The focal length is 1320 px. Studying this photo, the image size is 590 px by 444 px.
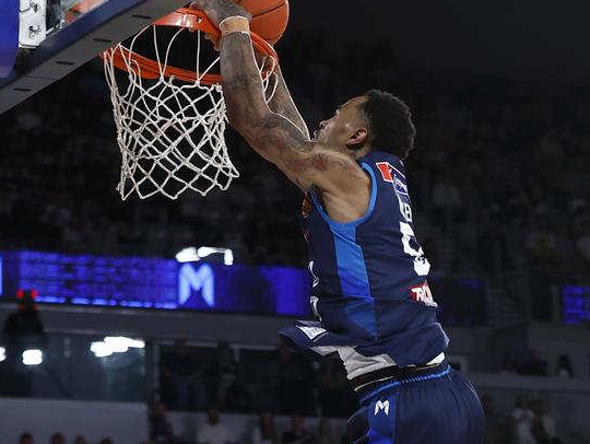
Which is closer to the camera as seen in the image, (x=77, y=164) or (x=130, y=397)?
(x=130, y=397)

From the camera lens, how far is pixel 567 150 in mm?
20530

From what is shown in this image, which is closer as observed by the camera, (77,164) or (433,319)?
(433,319)

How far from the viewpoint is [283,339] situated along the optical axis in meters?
4.32

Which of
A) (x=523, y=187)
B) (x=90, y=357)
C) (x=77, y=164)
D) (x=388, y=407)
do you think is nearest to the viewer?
(x=388, y=407)

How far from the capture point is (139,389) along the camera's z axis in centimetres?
1332

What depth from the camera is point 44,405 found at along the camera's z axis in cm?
1277

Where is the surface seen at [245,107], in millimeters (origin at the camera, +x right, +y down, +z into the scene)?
(-174, -399, 4618)

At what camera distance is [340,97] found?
20.2 m

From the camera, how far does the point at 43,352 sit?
42.1 feet

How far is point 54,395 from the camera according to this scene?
12.9 meters

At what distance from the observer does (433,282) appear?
15.9m

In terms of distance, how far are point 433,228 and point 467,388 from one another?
13755 millimetres

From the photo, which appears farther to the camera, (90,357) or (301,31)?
(301,31)

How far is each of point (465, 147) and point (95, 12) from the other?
16052mm

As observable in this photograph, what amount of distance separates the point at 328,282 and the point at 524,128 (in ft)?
55.5

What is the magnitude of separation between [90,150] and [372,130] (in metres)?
12.5

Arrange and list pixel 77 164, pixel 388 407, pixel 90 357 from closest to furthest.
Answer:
1. pixel 388 407
2. pixel 90 357
3. pixel 77 164

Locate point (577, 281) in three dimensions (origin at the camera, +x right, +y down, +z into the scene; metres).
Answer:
(3.62, 0.76, 16.88)

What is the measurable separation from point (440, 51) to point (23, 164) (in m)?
8.07

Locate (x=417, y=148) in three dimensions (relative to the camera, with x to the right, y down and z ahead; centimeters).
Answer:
(182, -109, 1948)

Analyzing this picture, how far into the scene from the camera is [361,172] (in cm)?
437

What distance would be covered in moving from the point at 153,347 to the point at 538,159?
878 cm
